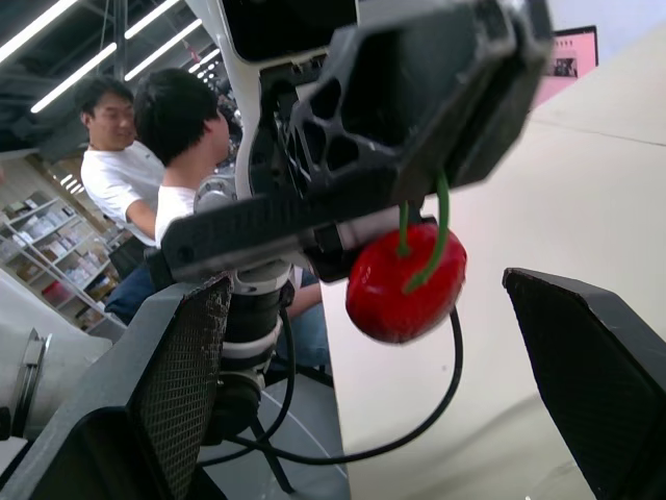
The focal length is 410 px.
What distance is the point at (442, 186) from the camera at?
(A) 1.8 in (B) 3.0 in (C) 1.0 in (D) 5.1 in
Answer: B
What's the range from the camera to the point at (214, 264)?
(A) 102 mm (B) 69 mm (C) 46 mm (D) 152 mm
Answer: A
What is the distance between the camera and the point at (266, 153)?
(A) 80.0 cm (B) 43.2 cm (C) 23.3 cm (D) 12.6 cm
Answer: D
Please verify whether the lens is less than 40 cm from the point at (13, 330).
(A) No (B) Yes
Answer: B
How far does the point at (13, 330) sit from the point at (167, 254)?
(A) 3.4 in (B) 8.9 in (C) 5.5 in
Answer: B
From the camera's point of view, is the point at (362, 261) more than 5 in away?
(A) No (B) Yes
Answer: A
